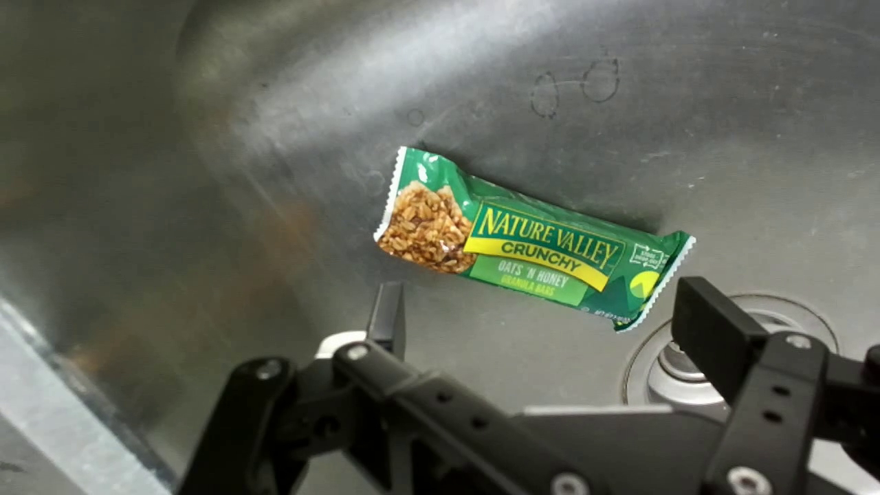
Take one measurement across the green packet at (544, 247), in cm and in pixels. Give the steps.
True size: about 13.1 cm
Edges: (388, 198), (664, 285)
Apparent size = sqrt((664 - 388)^2 + (285 - 198)^2) = 289 px
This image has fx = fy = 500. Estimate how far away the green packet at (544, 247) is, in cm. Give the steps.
Distance from the camera = focal length * true size / apparent size = 500 * 13.1 / 289 = 22.7 cm
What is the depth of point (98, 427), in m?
0.126
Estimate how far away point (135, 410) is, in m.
0.133
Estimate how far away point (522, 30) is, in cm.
19.9
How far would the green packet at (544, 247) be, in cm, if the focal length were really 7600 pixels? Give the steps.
Distance from the camera = focal length * true size / apparent size = 7600 * 13.1 / 289 = 344.5 cm
